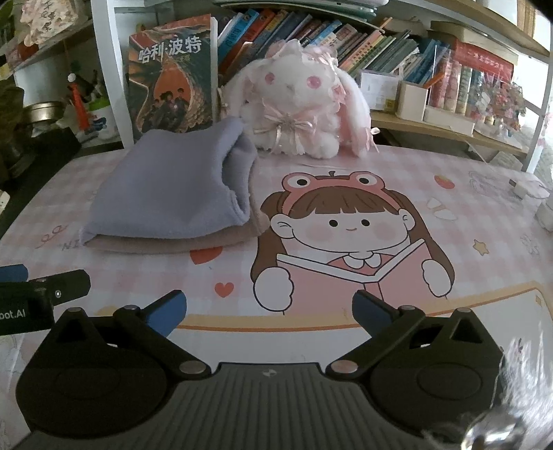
[request] Out of point (326,180) and point (338,259), which is closer in? Format: JSON
[reply] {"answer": "point (338,259)"}
[request] Give me the range from the camera to point (139,85). [cm] Format: JSON
[reply] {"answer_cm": 35.2}
[request] What's the camera depth reading for point (466,86) (cm)? Format: JSON
[reply] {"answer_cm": 35.0}
[request] Do you think point (97,421) or point (317,61) is closer to the camera? Format: JSON
[reply] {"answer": "point (97,421)"}
[request] Depth of point (338,355) from the viewer (cm)? Format: JSON
[reply] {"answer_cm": 16.8}
[request] How far from point (139,85) is point (338,355) (cm)? Format: JSON
[reply] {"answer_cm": 47.0}
[request] What is the distance between point (326,180) and point (317,61), measured point to point (cm)? Format: JSON
[reply] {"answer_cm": 16.4}
